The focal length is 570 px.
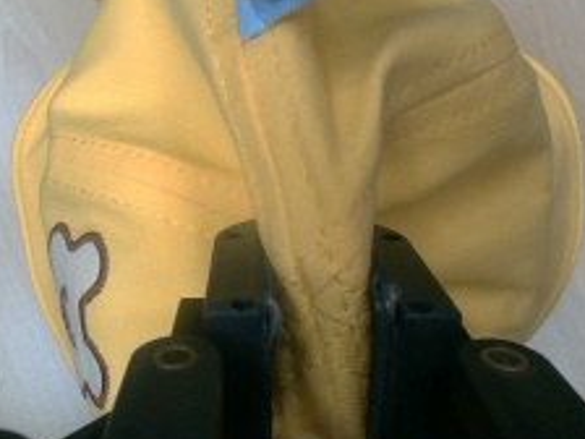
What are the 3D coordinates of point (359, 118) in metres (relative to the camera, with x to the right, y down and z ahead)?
(0.011, -0.016, 0.095)

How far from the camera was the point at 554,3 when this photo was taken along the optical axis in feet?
1.156

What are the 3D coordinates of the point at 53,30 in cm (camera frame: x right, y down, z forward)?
(-13.8, -10.9, 32.1)

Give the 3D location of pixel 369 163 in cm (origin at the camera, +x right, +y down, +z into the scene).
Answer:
(1.2, -0.9, 9.3)

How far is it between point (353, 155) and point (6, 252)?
0.278 m

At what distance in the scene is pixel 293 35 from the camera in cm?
8.7

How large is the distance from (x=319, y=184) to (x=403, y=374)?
0.101ft

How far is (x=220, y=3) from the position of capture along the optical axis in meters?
0.088

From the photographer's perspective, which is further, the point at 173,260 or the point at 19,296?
the point at 19,296

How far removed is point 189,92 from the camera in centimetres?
11.2

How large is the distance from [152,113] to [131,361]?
63mm

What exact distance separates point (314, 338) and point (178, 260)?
39mm

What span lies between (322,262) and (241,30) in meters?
0.037

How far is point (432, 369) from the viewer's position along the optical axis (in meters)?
0.080

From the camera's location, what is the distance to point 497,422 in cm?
6.2

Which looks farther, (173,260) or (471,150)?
(471,150)

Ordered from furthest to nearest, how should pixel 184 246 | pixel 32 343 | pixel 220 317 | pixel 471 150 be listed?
1. pixel 32 343
2. pixel 471 150
3. pixel 184 246
4. pixel 220 317

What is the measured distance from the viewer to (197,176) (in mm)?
116

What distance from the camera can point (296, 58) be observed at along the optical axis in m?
0.087

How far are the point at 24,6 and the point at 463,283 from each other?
0.971 feet

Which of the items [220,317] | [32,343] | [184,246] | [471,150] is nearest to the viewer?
[220,317]

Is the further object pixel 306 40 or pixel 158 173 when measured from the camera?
pixel 158 173

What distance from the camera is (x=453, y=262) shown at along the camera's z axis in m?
0.147
